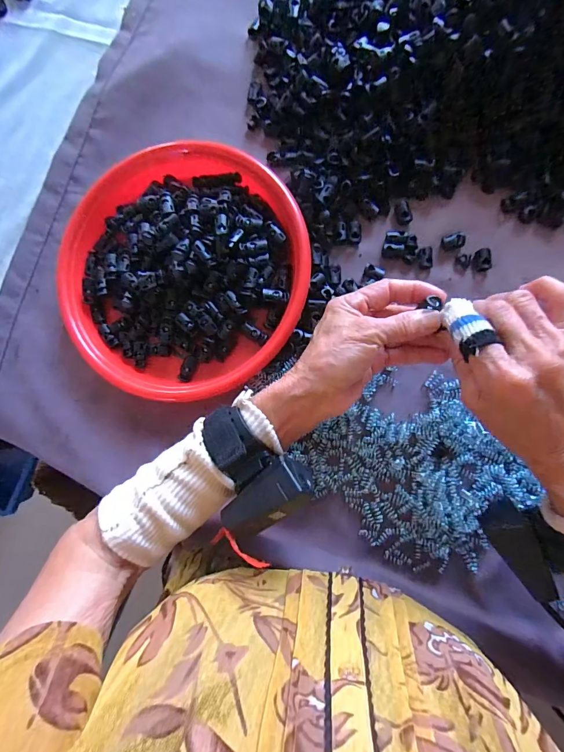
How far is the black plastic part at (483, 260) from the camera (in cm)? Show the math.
Edge pixels: (482, 248), (482, 273)
Physical span ~ 2.4 cm
Span in pixels = 273 - 248 = 25 px
Focal length ~ 350 px
Distance from the camera = focal length * physical span / span in pixels = 350 * 2.4 / 25 = 33.6 cm
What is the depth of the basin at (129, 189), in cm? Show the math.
Edge pixels: (183, 140), (183, 402)
Physical span ~ 26.4 cm
Span in pixels = 402 - 140 = 262 px
Distance from the camera = focal length * physical span / span in pixels = 350 * 26.4 / 262 = 35.3 cm
